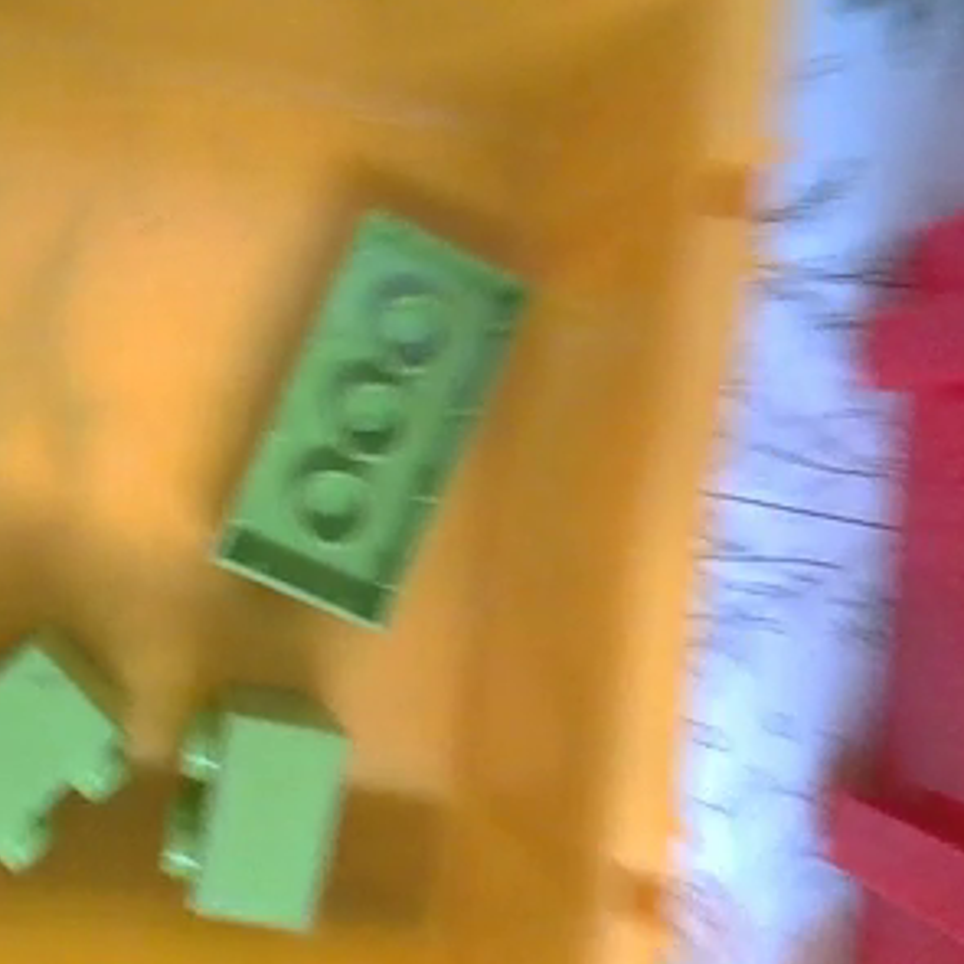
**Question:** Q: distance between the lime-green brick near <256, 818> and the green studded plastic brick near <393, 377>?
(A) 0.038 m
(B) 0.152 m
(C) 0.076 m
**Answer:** (C)

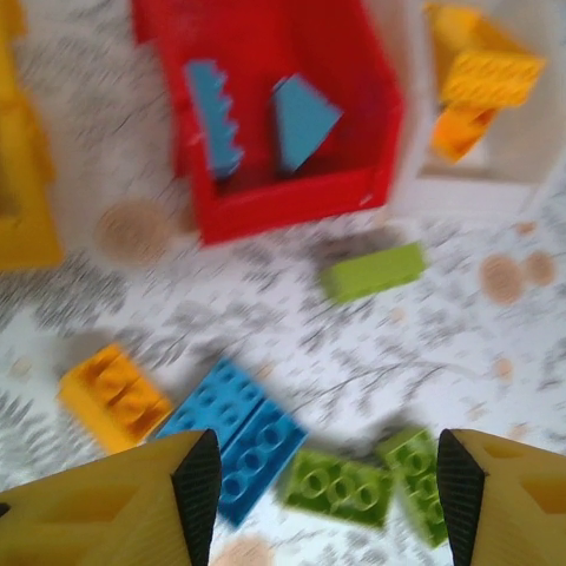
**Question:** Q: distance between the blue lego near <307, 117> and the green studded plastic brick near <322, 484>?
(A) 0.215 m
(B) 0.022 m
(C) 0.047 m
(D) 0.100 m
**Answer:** (A)

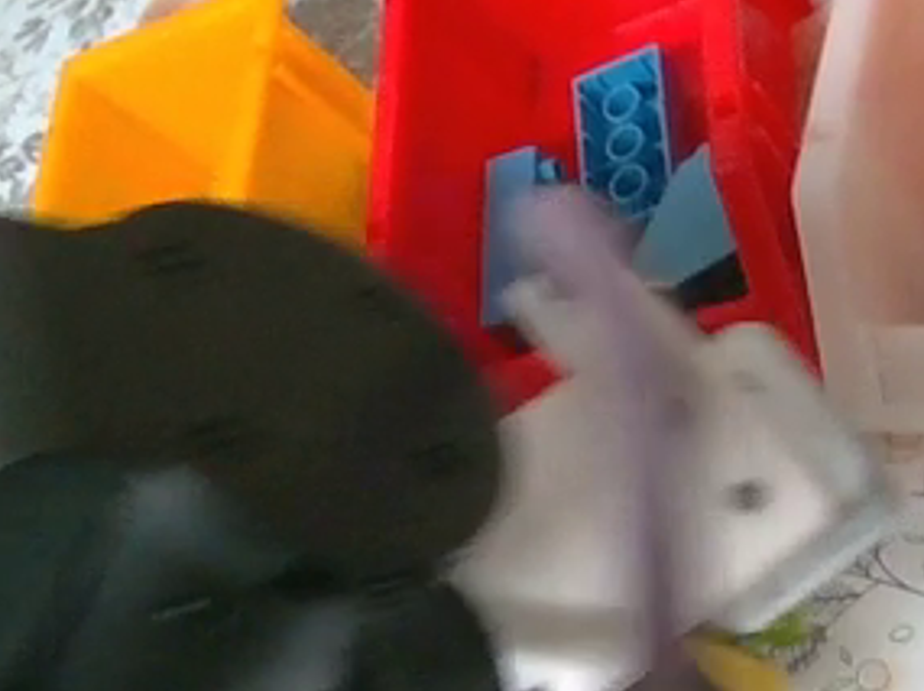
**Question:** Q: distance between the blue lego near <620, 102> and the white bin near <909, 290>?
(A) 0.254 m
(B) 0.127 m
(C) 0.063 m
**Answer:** (B)

